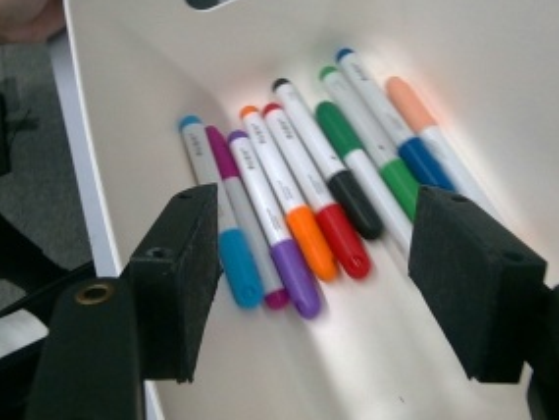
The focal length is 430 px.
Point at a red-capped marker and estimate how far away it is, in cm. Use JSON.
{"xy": [342, 238], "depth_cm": 24.9}
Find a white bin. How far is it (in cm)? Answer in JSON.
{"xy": [548, 71], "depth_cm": 18.7}
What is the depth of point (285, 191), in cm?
26.9
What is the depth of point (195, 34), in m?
0.259
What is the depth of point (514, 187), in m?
0.244
